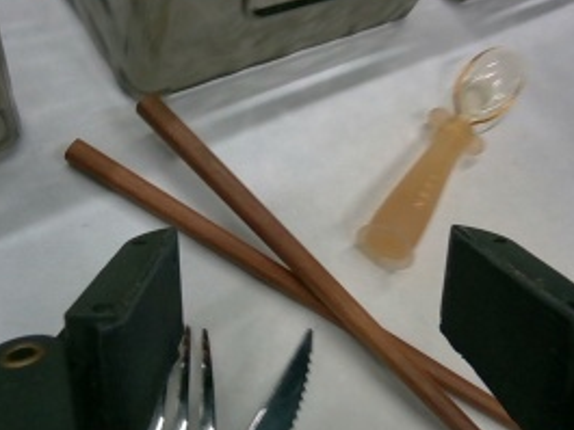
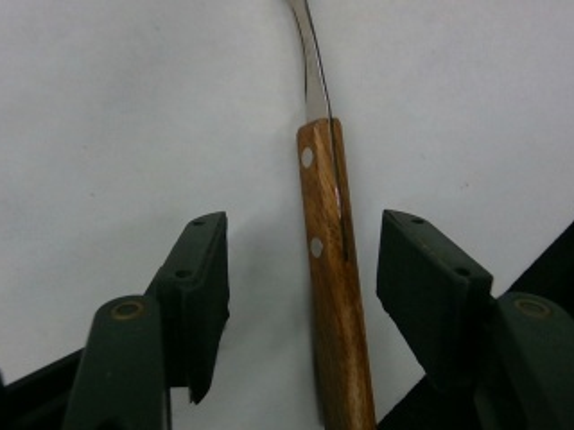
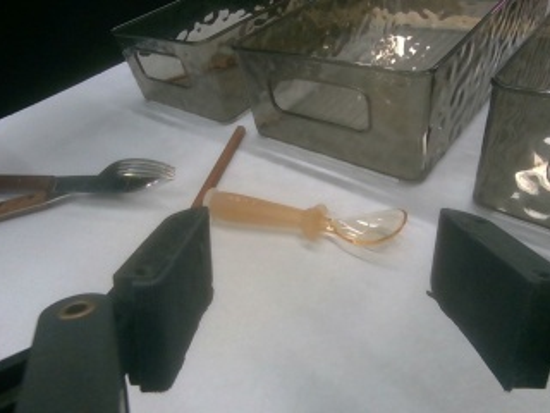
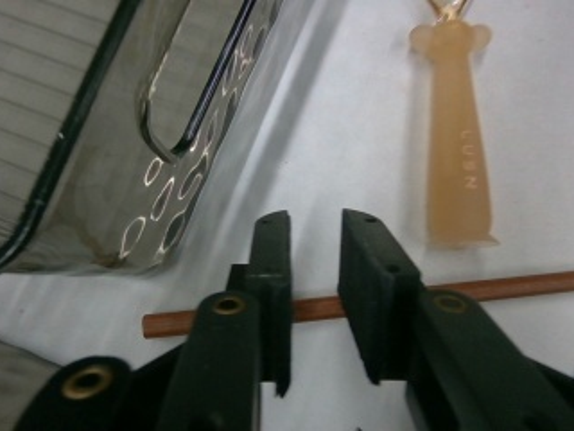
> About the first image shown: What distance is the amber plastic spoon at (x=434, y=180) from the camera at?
approx. 177 mm
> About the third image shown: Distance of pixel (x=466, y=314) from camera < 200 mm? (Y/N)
Y
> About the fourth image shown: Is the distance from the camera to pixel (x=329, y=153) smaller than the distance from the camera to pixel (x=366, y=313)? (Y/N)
N
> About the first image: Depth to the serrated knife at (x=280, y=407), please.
approx. 135 mm
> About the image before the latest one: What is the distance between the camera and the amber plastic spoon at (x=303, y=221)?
approx. 232 mm
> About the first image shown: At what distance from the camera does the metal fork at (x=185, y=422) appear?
approx. 99 mm
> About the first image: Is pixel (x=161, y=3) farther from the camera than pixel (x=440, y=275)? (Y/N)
N
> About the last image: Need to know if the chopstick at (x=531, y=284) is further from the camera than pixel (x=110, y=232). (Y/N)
Y
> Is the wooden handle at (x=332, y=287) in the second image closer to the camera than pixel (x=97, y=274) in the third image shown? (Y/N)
Y
